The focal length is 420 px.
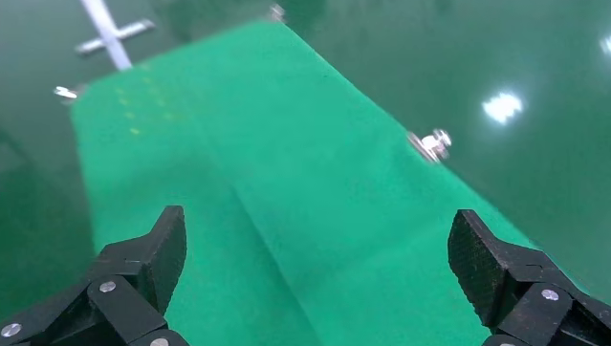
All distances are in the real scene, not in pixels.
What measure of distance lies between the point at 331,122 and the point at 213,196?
267mm

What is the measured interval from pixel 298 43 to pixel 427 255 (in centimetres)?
63.4

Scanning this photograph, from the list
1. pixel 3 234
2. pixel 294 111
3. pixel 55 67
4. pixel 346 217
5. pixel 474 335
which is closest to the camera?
pixel 474 335

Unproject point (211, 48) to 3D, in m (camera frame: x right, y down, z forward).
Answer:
(-0.243, -0.321, 1.089)

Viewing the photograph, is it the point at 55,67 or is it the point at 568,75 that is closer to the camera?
the point at 568,75

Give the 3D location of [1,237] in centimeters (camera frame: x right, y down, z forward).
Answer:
(-112.5, 23.8, 148.9)

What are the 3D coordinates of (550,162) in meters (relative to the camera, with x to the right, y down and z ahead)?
(0.385, -0.017, 0.665)

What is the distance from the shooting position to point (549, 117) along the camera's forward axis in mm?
723

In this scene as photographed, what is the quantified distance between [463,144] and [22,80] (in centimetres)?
237.7

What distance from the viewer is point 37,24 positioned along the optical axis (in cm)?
265.5

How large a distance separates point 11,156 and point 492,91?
6.318 ft

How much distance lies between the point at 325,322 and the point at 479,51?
25.21 inches

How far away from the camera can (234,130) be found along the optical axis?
2.826 ft

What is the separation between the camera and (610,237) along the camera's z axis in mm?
569

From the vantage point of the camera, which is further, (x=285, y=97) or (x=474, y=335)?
(x=285, y=97)

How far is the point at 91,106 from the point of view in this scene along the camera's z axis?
100.9 cm

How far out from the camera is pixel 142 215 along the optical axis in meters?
0.754

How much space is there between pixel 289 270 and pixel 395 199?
207 mm

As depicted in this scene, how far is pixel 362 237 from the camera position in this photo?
646mm

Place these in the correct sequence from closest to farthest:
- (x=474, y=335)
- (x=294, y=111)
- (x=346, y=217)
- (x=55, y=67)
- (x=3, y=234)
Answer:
(x=474, y=335)
(x=346, y=217)
(x=294, y=111)
(x=3, y=234)
(x=55, y=67)

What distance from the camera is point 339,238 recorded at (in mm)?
652

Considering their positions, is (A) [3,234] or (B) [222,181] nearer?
(B) [222,181]

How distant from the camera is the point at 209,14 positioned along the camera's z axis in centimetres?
233.7
